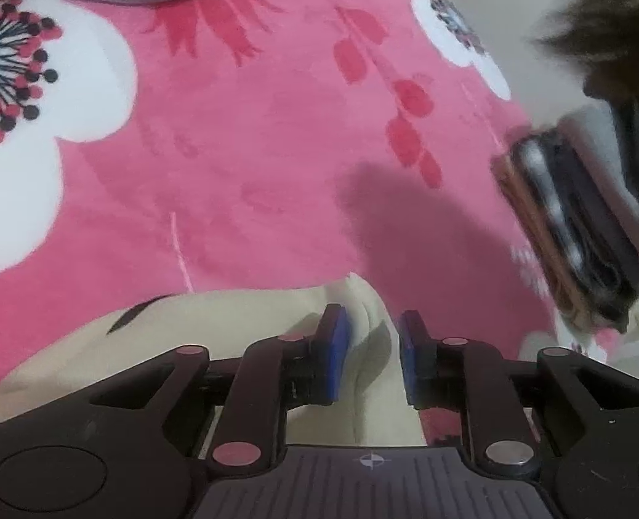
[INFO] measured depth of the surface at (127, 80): 0.270 meters
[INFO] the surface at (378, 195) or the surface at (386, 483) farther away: the surface at (378, 195)
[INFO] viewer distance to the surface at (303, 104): 0.354 meters
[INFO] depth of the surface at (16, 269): 0.205 meters
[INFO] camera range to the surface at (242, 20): 0.340 meters
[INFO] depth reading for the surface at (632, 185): 0.360 meters
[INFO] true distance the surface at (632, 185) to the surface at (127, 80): 0.439 meters
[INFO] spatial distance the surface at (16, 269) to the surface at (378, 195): 0.273 meters
